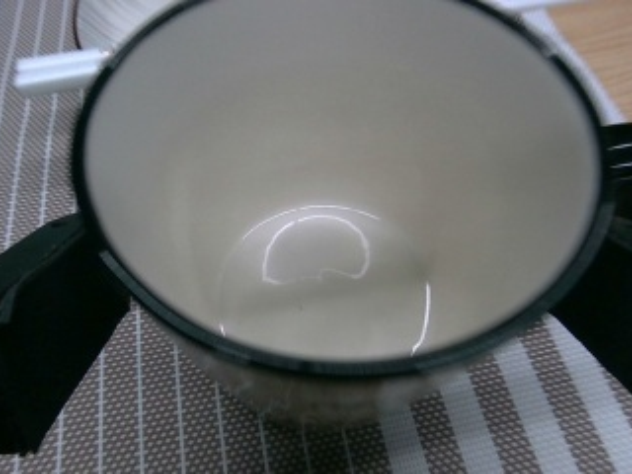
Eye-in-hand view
From the camera's viewpoint, is the surface at [459, 441] closer in than the surface at [70, 198]? Answer yes or no. -> Yes
I'd like the distance from the camera to the surface at [573, 48]. (in cm) -> 23.2 centimeters
Tell me if the surface at [504, 411] is nearer to the camera than 10 centimeters. Answer yes or no. -> No
Distance from the surface at [557, 427] to the surface at [573, 48]? (in cm) -> 19.9 centimeters
Tell me if the surface at [399, 453] is beyond 6 centimeters from the camera. Answer yes or no. -> Yes
Give me the depth of the surface at [557, 427]. (in cm) -> 14.0 centimeters
What's the camera's distance to the surface at [563, 370]? (in cm) -> 14.9 centimeters
How long would a straight line from the surface at [563, 370] to the surface at [459, 441] be? (in cm) -> 4.6 centimeters
